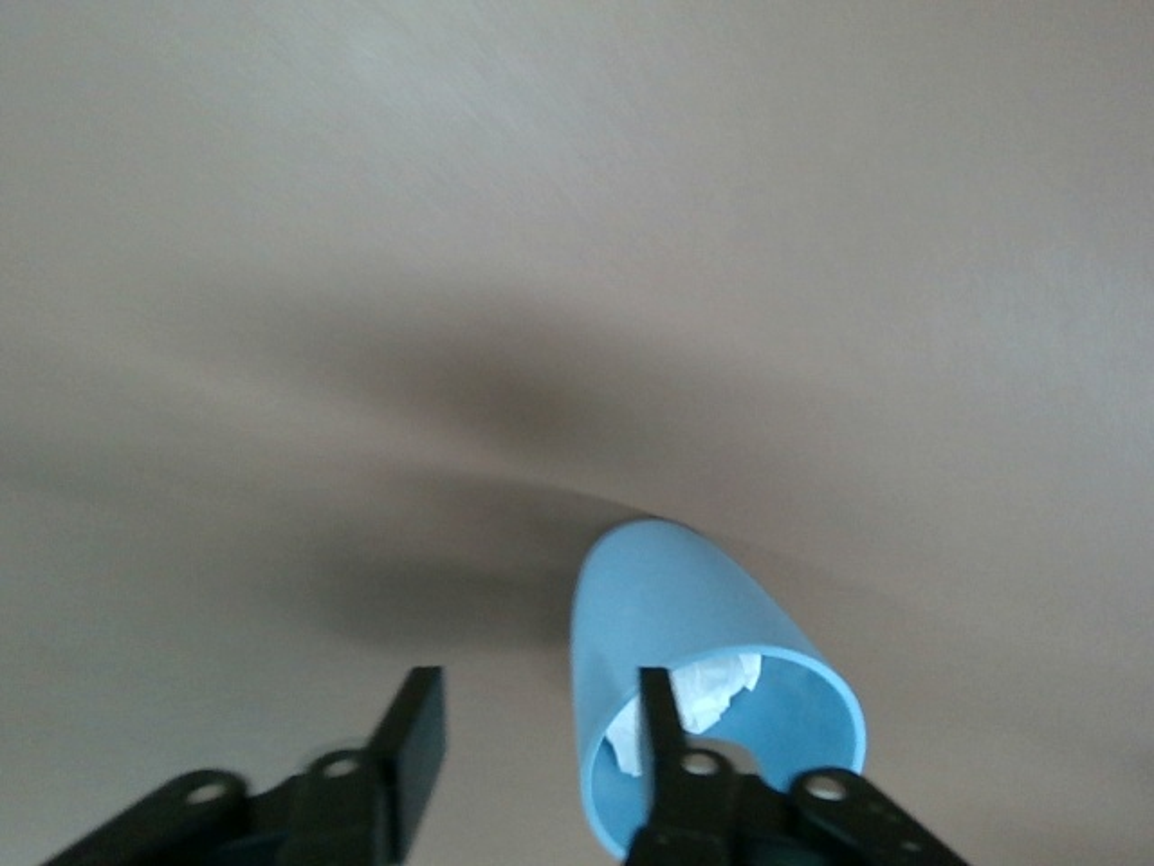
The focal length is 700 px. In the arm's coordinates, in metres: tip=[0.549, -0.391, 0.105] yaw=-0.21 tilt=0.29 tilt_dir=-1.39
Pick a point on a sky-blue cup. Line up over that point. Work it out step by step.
Sky-blue cup: at (662, 599)
Spot straight below the gripper: (520, 497)
Error right in the image ~ 0.040 m
Error up in the image ~ -0.006 m
Image right, in the arm's axes = (cos(yaw), sin(yaw)) = (cos(-0.21), sin(-0.21)) = (0.978, -0.208)
Image up, in the arm's axes = (-sin(yaw), cos(yaw)) = (0.208, 0.978)
Move = error right * image right + error up * image up = 0.040 * (0.978, -0.208) + (-0.006) * (0.208, 0.978) = (0.038, -0.014) m
Goal = tip + move = (0.549, -0.391) + (0.038, -0.014) = (0.587, -0.405) m
Length of the move = sqrt(0.038**2 + (-0.014)**2) = 0.040 m
Lined up to begin with (within 0.02 m)? 0.040 >= 0.02, so no
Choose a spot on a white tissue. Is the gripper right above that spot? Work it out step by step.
White tissue: at (707, 684)
Spot straight below the gripper: (520, 497)
Error right in the image ~ 0.060 m
Error up in the image ~ -0.050 m
Image right, in the arm's axes = (cos(yaw), sin(yaw)) = (cos(-0.21), sin(-0.21)) = (0.978, -0.208)
Image up, in the arm's axes = (-sin(yaw), cos(yaw)) = (0.208, 0.978)
Move = error right * image right + error up * image up = 0.060 * (0.978, -0.208) + (-0.050) * (0.208, 0.978) = (0.048, -0.061) m
Goal = tip + move = (0.549, -0.391) + (0.048, -0.061) = (0.597, -0.452) m
Length of the move = sqrt(0.048**2 + (-0.061)**2) = 0.078 m
Lined up (within 0.02 m)? 0.078 >= 0.02, so no
